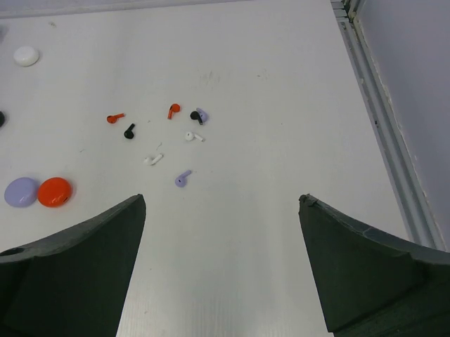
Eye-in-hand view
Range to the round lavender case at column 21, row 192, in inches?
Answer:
16.8in.
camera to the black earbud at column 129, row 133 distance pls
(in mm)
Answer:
476mm.
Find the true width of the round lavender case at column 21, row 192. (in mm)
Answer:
48mm.
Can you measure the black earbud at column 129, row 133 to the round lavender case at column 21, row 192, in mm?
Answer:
189mm.
